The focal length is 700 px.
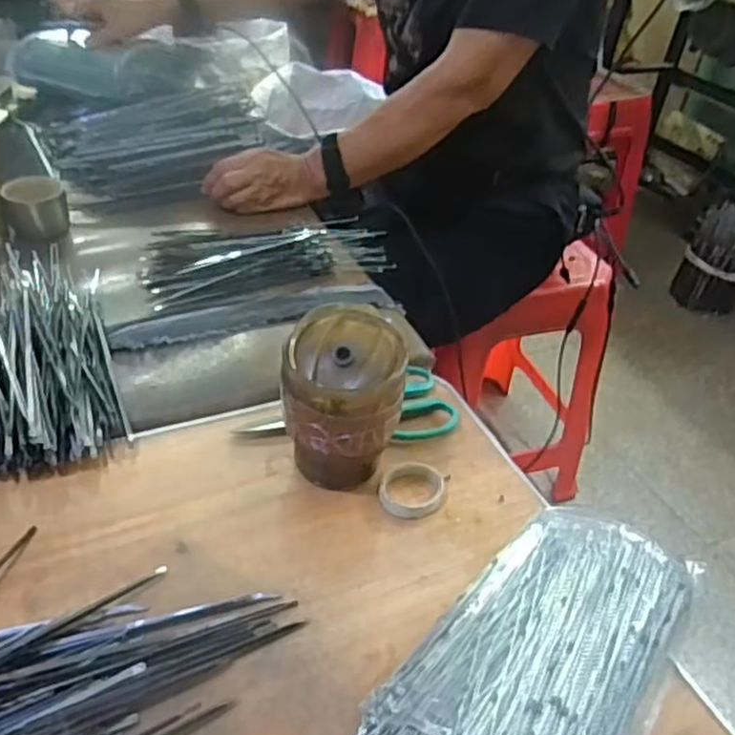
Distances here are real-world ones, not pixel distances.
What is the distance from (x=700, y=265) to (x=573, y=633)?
1790mm

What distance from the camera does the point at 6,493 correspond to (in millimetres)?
491

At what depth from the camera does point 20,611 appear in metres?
0.417

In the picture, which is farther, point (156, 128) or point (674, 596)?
point (156, 128)

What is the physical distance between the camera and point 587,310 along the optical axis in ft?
3.638

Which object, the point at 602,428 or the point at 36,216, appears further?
the point at 602,428

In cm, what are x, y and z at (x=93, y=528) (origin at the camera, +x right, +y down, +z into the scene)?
(-19.0, 11.1, 47.3)

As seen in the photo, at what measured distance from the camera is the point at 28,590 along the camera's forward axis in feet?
1.410

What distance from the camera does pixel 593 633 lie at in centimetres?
39.1

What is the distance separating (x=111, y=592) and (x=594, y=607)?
295mm

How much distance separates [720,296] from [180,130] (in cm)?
168.3

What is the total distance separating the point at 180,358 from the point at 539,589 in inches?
14.11

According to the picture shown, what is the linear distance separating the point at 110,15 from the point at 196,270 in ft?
1.902

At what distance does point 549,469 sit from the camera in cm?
139.8

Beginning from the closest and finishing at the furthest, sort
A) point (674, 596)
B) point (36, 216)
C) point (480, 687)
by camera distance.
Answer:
point (480, 687), point (674, 596), point (36, 216)

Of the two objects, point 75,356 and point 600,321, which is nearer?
point 75,356

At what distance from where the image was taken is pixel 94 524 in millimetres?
475

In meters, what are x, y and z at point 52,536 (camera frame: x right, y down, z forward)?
(-0.215, 0.115, 0.463)

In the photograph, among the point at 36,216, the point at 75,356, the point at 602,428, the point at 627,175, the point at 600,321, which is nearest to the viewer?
the point at 75,356

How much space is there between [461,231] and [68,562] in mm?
665

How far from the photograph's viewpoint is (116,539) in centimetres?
46.6

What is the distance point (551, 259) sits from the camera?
3.349 ft

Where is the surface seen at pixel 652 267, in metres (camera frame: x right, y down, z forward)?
(0.841, -0.293, 2.105)
